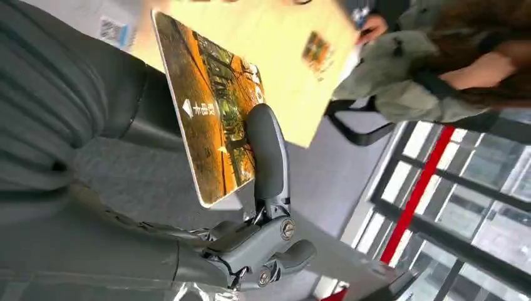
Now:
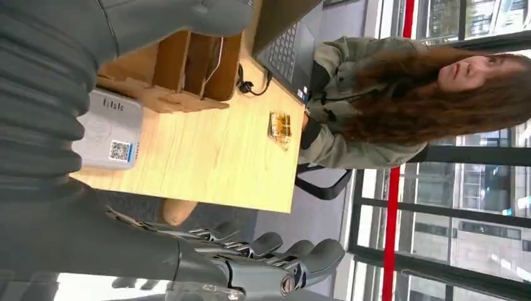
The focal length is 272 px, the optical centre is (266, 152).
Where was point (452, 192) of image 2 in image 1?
[508, 175]
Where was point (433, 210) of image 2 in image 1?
[476, 187]
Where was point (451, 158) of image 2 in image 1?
[526, 138]
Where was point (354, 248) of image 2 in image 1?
[376, 200]
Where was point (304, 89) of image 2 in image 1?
[364, 9]
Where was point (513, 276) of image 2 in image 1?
out of view
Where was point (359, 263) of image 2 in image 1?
[376, 215]
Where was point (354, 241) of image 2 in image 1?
[379, 193]
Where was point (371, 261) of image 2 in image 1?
[389, 216]
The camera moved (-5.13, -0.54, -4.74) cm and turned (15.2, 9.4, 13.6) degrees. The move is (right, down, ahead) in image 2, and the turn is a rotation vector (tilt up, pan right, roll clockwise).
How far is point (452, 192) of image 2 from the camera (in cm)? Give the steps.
In image 1: (508, 175)
Lens distortion: small
With the camera's turn undone = (508, 175) rotated by (-15.2, -9.4, -13.6) degrees = (450, 194)
Shift in x = 450 - 452 = -2 px, too small to triangulate
Estimated depth ~ 291.4 cm
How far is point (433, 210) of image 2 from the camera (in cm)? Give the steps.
In image 1: (476, 187)
Lens distortion: small
With the camera's turn undone = (476, 187) rotated by (-15.2, -9.4, -13.6) degrees = (430, 212)
Shift in x = 430 - 433 = -3 px, too small to triangulate
Estimated depth ~ 295.5 cm
